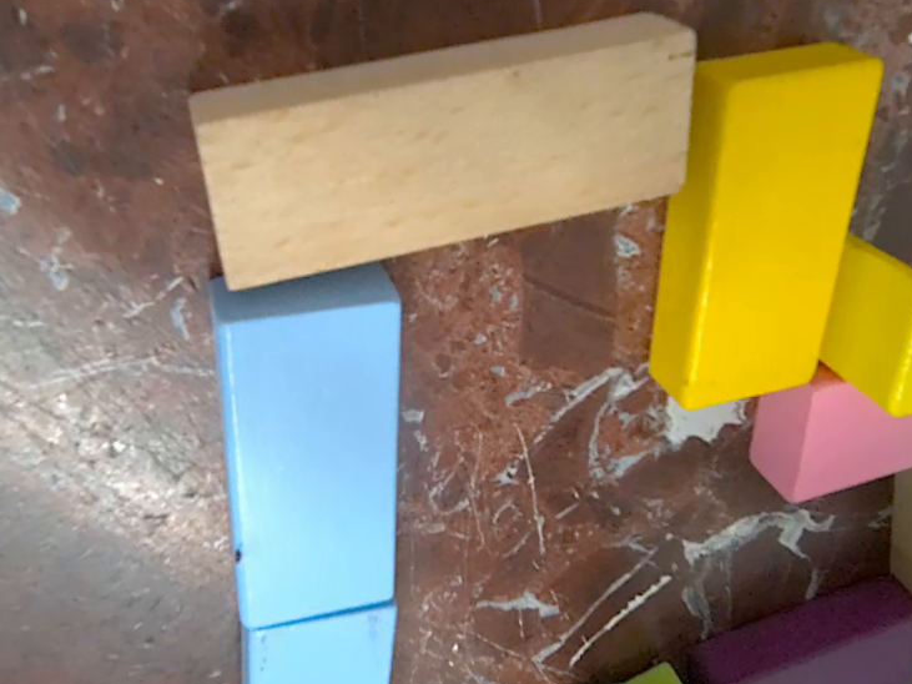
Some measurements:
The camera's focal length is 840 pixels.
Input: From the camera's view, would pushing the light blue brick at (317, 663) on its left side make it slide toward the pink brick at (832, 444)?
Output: yes
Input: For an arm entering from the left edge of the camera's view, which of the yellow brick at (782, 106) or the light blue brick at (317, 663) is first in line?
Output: the light blue brick
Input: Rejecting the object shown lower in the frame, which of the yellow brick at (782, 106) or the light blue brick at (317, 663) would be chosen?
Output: the yellow brick
